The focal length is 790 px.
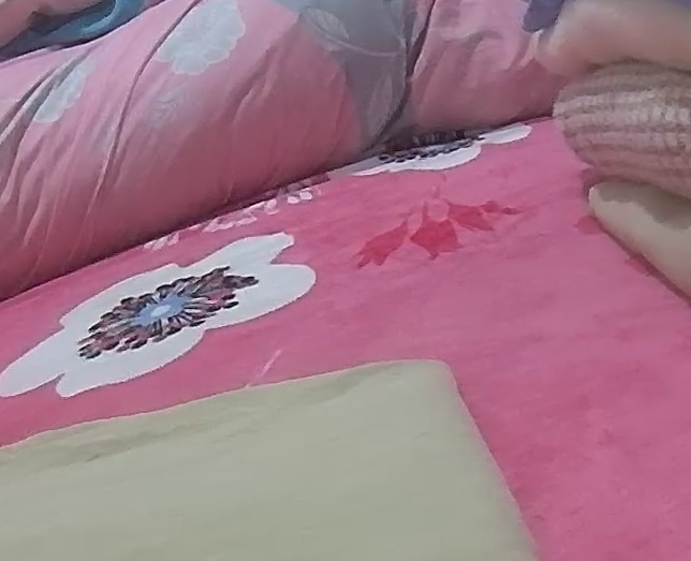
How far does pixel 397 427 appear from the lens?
0.295 metres

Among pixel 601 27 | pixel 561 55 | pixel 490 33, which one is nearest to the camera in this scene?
pixel 601 27

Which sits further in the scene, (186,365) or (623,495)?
(186,365)

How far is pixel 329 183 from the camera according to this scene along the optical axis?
2.707ft

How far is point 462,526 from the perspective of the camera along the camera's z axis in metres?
0.220

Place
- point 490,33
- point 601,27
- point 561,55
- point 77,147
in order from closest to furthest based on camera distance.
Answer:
1. point 601,27
2. point 561,55
3. point 77,147
4. point 490,33

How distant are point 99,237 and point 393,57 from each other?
36.0 cm

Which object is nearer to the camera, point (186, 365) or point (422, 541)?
point (422, 541)

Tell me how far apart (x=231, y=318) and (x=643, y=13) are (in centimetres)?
32.0

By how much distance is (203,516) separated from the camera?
0.866 feet

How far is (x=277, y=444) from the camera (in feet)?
1.003

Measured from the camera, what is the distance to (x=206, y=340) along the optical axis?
50.8 cm

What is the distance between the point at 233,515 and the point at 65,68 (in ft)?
2.172

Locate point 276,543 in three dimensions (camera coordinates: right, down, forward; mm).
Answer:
(-21, 80, 237)

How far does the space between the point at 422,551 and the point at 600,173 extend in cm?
40.1

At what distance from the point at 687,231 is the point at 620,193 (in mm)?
119

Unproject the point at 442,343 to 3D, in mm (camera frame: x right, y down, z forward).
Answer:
(50, 32, 417)

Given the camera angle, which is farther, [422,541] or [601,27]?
[601,27]

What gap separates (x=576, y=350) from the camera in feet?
1.202

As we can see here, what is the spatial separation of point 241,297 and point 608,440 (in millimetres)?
346

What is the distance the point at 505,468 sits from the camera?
28.5cm

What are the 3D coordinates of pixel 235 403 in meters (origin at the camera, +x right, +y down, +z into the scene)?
(-0.048, 0.053, 0.346)

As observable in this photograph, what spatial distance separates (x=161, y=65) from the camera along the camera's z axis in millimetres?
768
